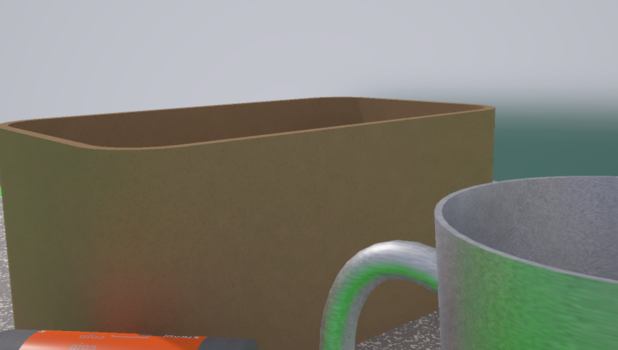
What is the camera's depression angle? Roughly 11°
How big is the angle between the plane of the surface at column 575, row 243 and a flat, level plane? Roughly 86°
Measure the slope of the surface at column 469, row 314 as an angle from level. Roughly 86°
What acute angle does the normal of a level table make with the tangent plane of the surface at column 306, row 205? Roughly 0°
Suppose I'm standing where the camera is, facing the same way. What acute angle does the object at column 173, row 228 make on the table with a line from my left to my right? Roughly 42°
